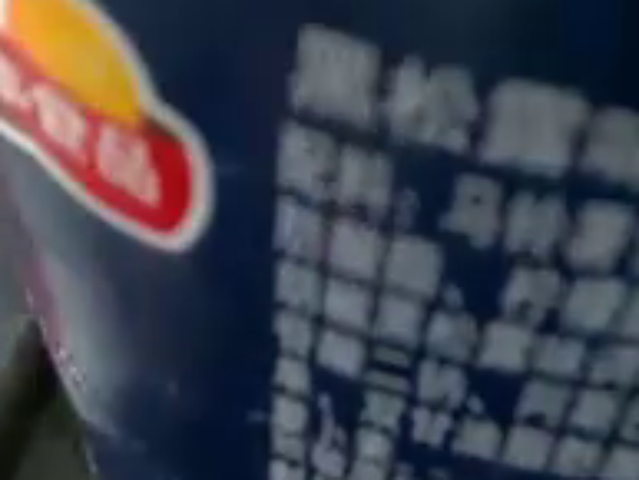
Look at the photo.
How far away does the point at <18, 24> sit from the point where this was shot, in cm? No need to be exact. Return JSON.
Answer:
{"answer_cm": 4}
